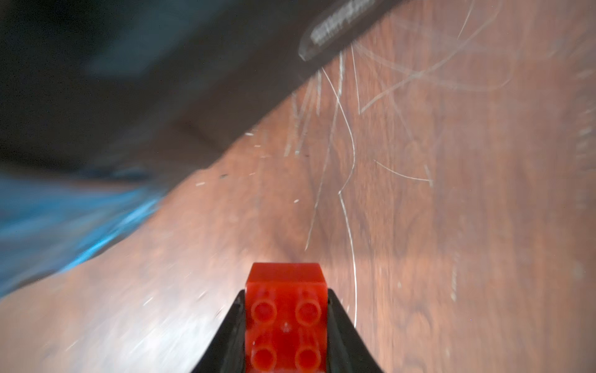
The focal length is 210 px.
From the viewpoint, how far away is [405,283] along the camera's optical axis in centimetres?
15.5

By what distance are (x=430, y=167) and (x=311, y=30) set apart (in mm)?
128

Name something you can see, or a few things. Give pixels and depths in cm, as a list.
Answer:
- red brick (286, 323): 7.8 cm

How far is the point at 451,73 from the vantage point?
0.531 feet

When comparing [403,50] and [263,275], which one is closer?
[263,275]

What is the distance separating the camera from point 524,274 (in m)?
0.161

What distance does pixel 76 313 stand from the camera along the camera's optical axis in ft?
0.465

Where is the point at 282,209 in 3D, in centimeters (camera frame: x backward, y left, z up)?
(-15.1, 0.3, -1.8)

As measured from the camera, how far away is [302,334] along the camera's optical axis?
0.254ft

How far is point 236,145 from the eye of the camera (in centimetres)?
15.0

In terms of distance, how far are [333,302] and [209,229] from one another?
0.099 m

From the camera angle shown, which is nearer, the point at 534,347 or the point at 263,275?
the point at 263,275

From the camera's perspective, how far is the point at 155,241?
146 mm

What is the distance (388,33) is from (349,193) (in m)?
0.118

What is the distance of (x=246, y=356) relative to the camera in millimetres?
78

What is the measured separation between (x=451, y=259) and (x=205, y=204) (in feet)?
0.613

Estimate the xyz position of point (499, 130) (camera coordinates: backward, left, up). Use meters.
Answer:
(-0.163, -0.167, 0.038)
